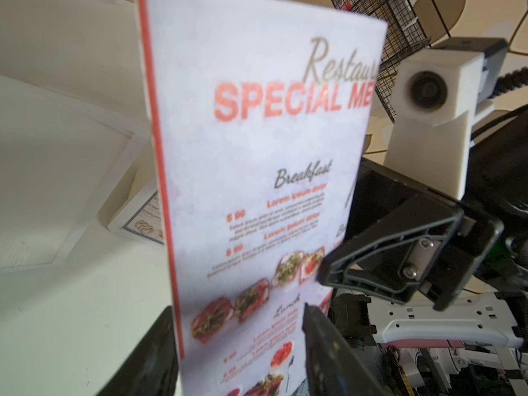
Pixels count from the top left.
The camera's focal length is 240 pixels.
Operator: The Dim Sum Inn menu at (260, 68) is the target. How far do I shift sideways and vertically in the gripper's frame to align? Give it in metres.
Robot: The gripper should go 0.004 metres to the right and 0.084 metres up.
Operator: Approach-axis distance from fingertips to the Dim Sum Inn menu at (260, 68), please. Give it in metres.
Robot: Roughly 0.006 metres ahead of the tips.
